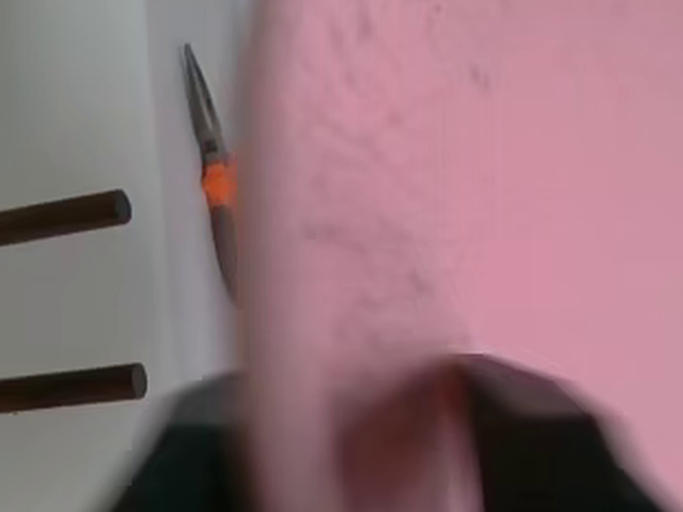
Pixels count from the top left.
camera-to-pixel <444, 414> distance	10.2cm
line length pixel <387, 80> to pixel <598, 12>	4.7cm
pixel <328, 179> depth (from camera)	9.1cm
pixel <598, 12> depth (from camera)	13.2cm
